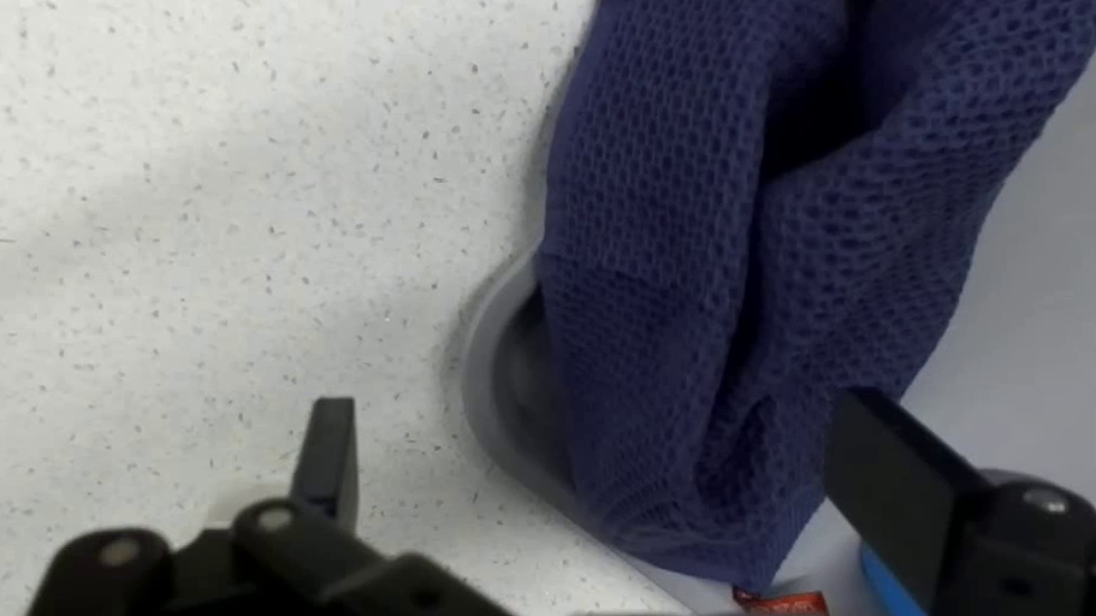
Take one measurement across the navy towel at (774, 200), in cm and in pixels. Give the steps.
Actual size ≈ 12.7 cm
Opposite edges: (554, 133), (968, 259)
Size in pixels = √((968 − 554)² + (259 − 133)²) = 433 px
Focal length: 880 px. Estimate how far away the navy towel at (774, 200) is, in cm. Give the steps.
Depth = focal length × actual size / size in pixels = 880 × 12.7 / 433 = 25.8 cm
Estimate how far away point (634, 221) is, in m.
0.26
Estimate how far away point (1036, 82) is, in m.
0.22
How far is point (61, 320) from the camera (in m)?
0.31
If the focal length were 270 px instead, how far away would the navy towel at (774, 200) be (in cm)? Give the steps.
Depth = focal length × actual size / size in pixels = 270 × 12.7 / 433 = 7.9 cm
